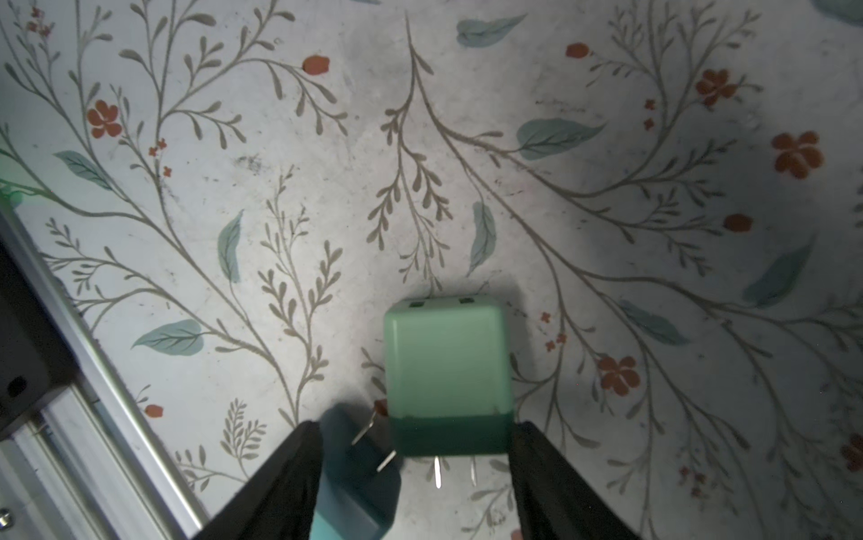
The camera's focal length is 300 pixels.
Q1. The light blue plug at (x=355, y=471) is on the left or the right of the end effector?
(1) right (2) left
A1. (2)

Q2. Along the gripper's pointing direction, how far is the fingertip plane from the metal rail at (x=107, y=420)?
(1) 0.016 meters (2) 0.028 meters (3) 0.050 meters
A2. (2)

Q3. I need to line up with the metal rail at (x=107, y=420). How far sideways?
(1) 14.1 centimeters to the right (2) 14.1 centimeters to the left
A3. (2)

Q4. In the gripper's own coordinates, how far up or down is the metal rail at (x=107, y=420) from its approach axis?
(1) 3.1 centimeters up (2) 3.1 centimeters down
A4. (2)

